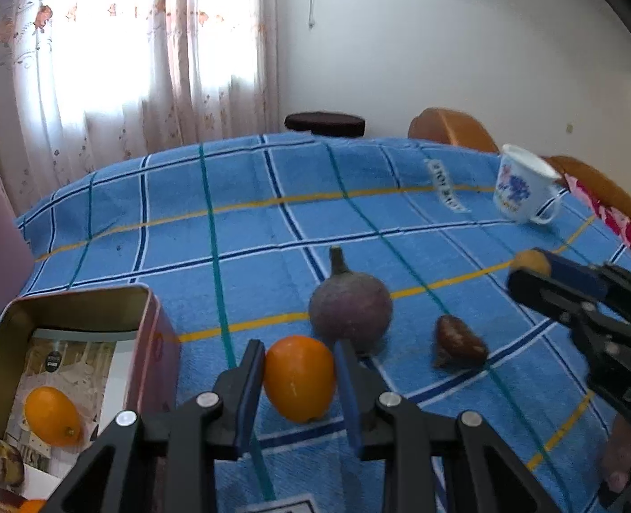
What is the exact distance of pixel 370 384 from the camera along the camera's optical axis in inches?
3.32

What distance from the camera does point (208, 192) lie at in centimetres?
28.8

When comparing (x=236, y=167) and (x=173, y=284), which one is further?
(x=236, y=167)

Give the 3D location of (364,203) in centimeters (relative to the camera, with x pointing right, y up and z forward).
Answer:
(5.7, 6.1, 31.1)

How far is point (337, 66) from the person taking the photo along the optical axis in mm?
1970

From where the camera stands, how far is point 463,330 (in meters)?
0.145

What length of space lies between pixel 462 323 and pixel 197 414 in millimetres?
154

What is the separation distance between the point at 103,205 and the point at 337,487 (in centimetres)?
35.6

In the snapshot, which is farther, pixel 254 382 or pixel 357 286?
pixel 357 286

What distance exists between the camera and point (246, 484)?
9.3 cm

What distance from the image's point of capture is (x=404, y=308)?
0.190 metres

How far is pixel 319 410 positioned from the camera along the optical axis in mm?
104

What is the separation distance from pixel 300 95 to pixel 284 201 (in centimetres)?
232.4

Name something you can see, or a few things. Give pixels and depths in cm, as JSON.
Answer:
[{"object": "open pink tin", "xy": [145, 312], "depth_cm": 11.7}, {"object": "small brown fruit", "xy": [460, 342], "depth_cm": 13.8}, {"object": "purple round fruit", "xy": [350, 310], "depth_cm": 13.9}, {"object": "orange fruit", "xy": [298, 384], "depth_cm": 10.2}]

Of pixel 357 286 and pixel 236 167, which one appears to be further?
pixel 236 167

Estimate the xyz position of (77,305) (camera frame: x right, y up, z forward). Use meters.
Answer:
(-0.160, -0.029, 0.130)

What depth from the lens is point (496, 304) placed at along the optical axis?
0.194 meters

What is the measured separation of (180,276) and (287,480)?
0.567ft
